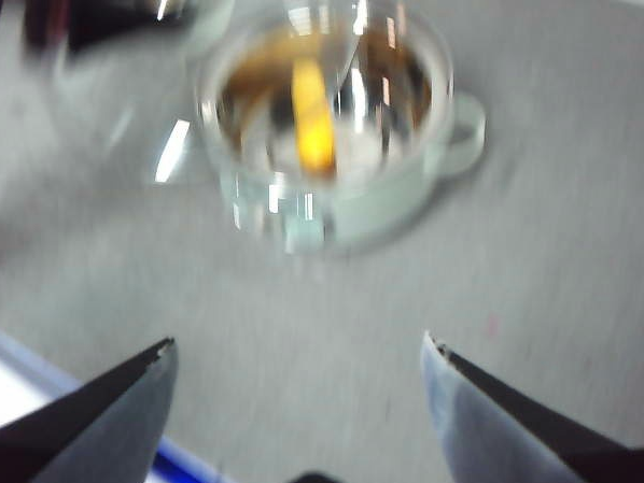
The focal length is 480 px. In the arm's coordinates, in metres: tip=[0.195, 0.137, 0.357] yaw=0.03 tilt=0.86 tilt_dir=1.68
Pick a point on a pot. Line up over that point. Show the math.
Pot: pixel (359, 198)
Spot straight below the gripper: (334, 463)
Gap right in the image ~ 0.026 m
Gap up in the image ~ 0.199 m
Image right, in the arm's axes = (cos(yaw), sin(yaw)) = (cos(0.03), sin(0.03)) = (1.000, 0.030)
Image up, in the arm's axes = (-sin(yaw), cos(yaw)) = (-0.030, 1.000)
Move = gap right * image right + gap up * image up = 0.026 * (1.000, 0.030) + 0.199 * (-0.030, 1.000) = (0.020, 0.200) m
New position = tip + move = (0.195, 0.137) + (0.020, 0.200) = (0.215, 0.337) m
Distance to move = sqrt(0.020**2 + 0.200**2) = 0.201 m
Already lined up (within 0.02 m)? 0.201 >= 0.02, so no
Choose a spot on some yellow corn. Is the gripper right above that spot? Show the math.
Yellow corn: pixel (312, 113)
Spot straight below the gripper: (334, 463)
Gap right in the image ~ -0.016 m
Gap up in the image ~ 0.324 m
Image right, in the arm's axes = (cos(yaw), sin(yaw)) = (cos(0.03), sin(0.03)) = (1.000, 0.030)
Image up, in the arm's axes = (-sin(yaw), cos(yaw)) = (-0.030, 1.000)
Move = gap right * image right + gap up * image up = -0.016 * (1.000, 0.030) + 0.324 * (-0.030, 1.000) = (-0.026, 0.324) m
New position = tip + move = (0.195, 0.137) + (-0.026, 0.324) = (0.169, 0.461) m
Distance to move = sqrt((-0.026)**2 + 0.324**2) = 0.325 m
Lined up (within 0.02 m)? 0.325 >= 0.02, so no
